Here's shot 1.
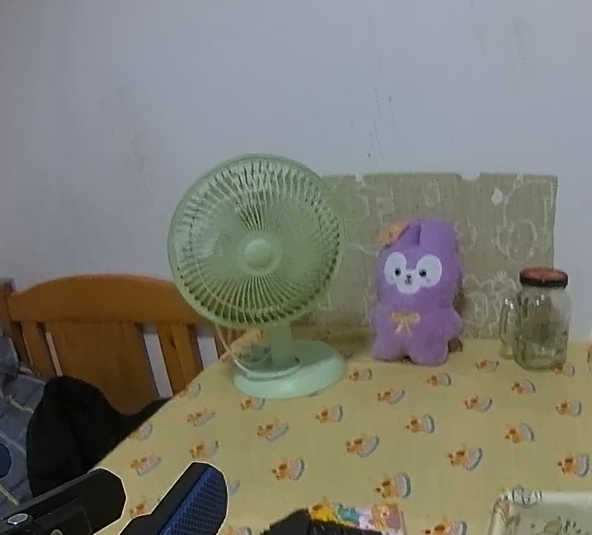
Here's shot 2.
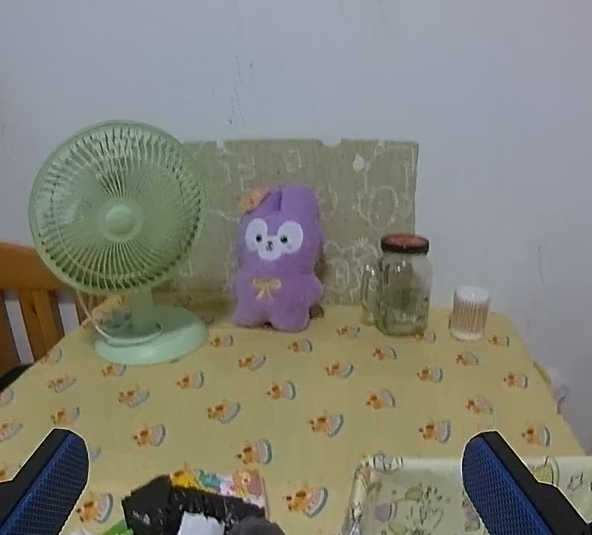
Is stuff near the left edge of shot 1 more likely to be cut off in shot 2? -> Yes.
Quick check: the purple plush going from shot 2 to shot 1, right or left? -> Right.
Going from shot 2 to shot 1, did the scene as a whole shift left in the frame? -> No.
